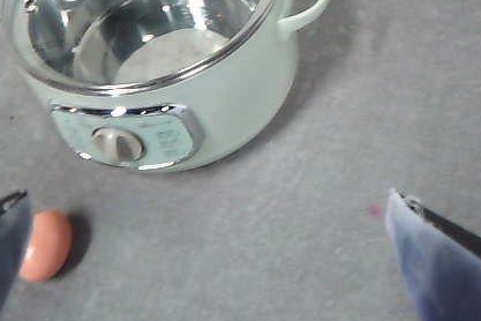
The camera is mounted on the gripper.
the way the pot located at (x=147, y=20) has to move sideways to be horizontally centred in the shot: right.
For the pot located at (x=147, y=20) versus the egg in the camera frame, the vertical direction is up.
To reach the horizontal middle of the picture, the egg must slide right.
